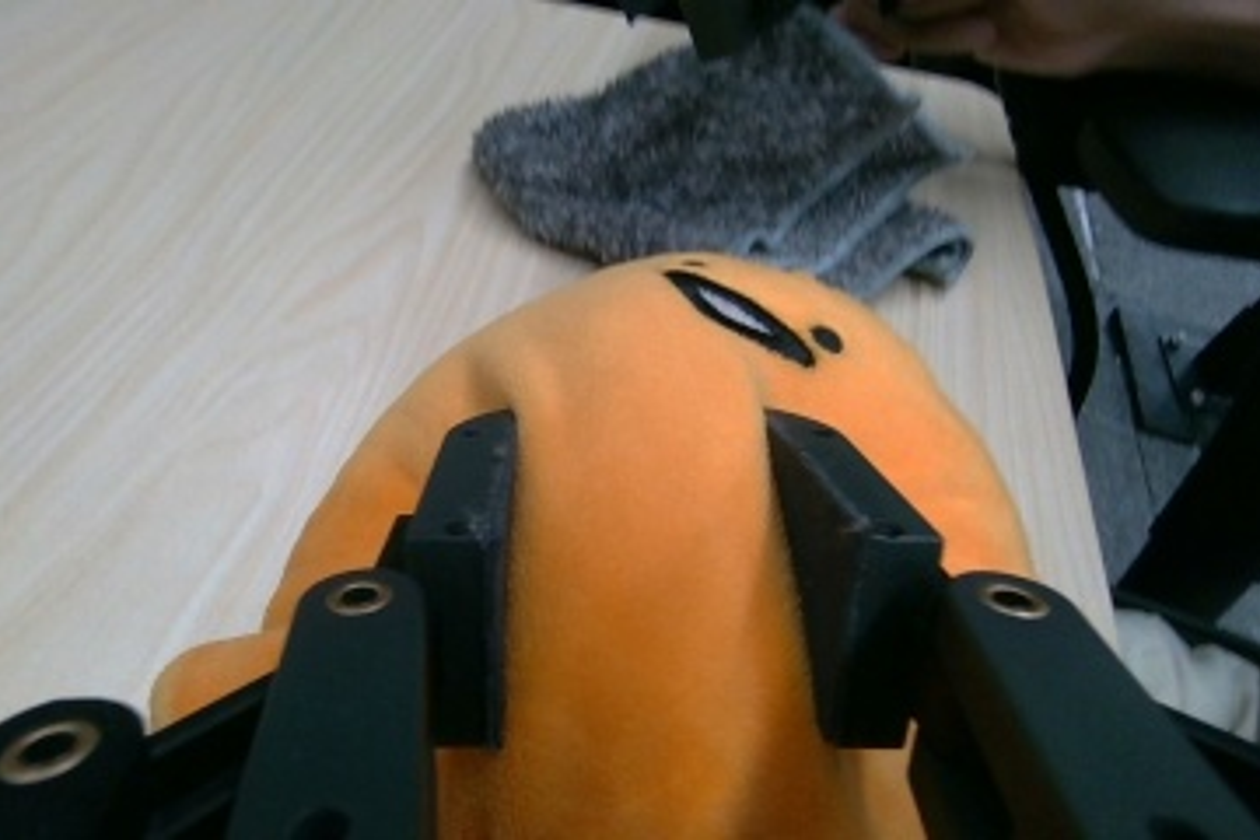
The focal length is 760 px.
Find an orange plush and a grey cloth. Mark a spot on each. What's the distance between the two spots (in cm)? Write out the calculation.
Orange plush: pixel (666, 743), depth ≈ 8.4 cm
Grey cloth: pixel (754, 155), depth ≈ 26.1 cm
Difference across the image ≈ 13.7 cm
Depth difference = 26.1 − 8.4 = 17.7 cm
Total distance = √(difference across the image² + depth difference²) = √(13.7² + 17.7²) = 22.4 cm
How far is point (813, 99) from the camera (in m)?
0.25
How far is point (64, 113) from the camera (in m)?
0.32
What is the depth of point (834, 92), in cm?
25.5
